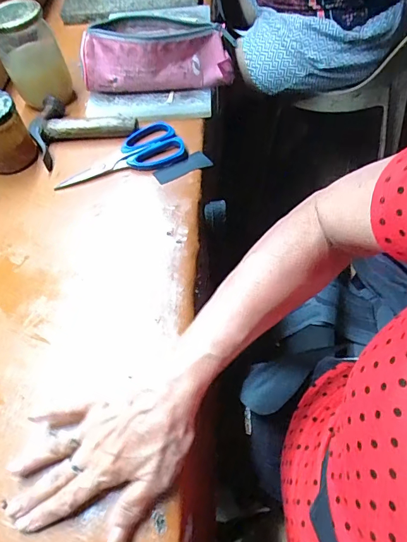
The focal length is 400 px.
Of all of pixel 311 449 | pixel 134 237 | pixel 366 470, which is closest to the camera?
pixel 366 470

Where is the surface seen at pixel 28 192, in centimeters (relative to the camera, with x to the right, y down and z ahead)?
(-22.5, -10.0, 51.2)

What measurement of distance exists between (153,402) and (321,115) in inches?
32.16

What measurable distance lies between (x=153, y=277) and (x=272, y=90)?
23.55 inches

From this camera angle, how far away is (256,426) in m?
0.445

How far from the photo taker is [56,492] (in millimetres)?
313

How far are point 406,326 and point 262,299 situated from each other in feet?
0.379

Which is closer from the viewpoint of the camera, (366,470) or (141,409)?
(366,470)

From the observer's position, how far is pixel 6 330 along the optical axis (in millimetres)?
407

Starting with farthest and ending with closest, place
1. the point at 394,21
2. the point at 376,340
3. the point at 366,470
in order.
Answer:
the point at 394,21 → the point at 376,340 → the point at 366,470

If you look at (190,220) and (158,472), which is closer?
(158,472)

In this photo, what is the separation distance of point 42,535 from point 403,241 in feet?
1.119

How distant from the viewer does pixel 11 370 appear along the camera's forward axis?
38.5 centimetres

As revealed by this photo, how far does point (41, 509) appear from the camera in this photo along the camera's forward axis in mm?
311

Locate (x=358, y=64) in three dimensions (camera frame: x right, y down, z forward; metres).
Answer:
(0.305, -0.408, 0.786)

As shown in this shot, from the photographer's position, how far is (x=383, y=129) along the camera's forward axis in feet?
3.303

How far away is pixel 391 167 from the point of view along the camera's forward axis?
0.836 ft

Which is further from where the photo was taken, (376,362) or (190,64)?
(190,64)

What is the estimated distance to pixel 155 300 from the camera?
41.6cm

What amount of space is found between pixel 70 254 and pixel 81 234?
28mm

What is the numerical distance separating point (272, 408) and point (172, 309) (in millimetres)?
156

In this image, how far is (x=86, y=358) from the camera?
0.388 metres

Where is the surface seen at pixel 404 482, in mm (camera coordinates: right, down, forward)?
(104, 110, 206)
